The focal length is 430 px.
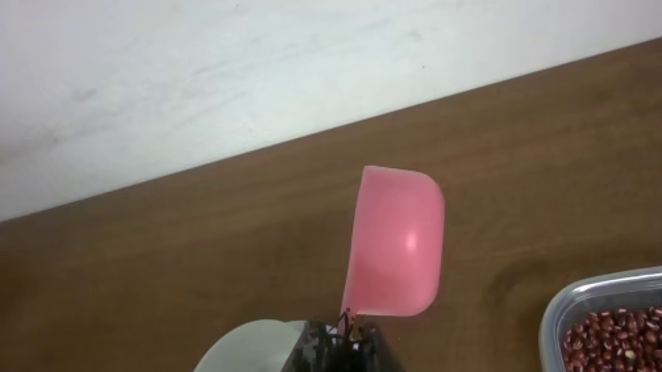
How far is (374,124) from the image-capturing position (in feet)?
1.893

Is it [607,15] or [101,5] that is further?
[101,5]

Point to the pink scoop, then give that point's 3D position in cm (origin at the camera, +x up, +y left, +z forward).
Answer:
(398, 242), at (-1.3, -1.6, 9.9)

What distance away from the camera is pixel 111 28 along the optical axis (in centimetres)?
52.7

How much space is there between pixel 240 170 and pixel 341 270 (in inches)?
10.38

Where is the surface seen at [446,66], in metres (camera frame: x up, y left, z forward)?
(0.147, -0.143, 0.518)

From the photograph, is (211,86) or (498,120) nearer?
(498,120)

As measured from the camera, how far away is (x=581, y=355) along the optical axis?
26.6cm

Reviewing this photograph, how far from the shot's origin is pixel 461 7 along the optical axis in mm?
461

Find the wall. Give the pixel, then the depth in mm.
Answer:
(199, 55), 543 mm

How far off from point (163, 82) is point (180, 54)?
56 millimetres

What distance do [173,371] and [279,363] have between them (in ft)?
0.540

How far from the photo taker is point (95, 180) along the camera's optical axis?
2.467 ft

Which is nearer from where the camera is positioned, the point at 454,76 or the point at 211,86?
the point at 454,76

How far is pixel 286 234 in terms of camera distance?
519mm

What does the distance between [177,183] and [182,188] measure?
22 millimetres

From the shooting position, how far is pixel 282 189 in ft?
1.880

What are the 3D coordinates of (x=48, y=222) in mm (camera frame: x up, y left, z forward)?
(-67, 510, 791)

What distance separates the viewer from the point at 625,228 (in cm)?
35.2
